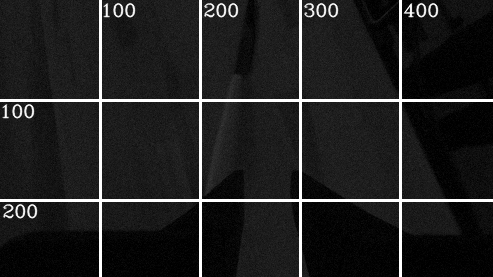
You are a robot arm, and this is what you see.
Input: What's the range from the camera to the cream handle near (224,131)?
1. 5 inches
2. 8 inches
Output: 2.
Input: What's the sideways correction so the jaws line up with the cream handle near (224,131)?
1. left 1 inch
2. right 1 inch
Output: 1.
